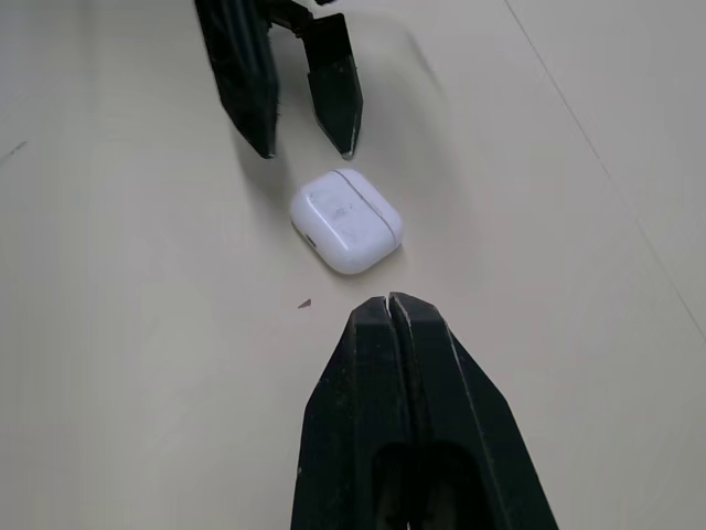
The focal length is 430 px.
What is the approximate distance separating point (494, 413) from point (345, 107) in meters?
0.206

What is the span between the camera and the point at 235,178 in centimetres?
23.0

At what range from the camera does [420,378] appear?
65 mm

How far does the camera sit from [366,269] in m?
0.223

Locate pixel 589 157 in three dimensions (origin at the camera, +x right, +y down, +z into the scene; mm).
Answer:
(170, -80, 309)

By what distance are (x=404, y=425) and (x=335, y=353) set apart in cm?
2.0

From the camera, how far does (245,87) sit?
16.4 centimetres

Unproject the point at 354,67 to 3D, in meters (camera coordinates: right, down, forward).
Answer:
(0.000, -0.111, 0.239)

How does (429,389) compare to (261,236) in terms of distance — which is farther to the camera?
(261,236)

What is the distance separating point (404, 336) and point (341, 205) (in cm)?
14.3

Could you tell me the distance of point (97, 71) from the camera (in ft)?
0.786

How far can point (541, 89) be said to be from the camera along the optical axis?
331 mm

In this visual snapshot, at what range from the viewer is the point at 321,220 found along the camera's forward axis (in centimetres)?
20.5

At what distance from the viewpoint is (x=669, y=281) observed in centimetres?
27.5

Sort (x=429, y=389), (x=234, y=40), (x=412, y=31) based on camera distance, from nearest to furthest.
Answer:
(x=429, y=389) → (x=234, y=40) → (x=412, y=31)

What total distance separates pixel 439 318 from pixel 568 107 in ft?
1.050

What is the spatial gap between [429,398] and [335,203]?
15.7 centimetres

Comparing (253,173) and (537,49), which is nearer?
(253,173)

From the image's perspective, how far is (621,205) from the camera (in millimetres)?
295

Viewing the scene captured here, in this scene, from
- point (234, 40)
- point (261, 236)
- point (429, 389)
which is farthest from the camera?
point (261, 236)

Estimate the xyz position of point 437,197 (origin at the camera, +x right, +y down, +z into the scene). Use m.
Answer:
(0.049, -0.041, 0.255)

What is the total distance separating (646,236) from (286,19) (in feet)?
0.872

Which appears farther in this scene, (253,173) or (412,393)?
(253,173)
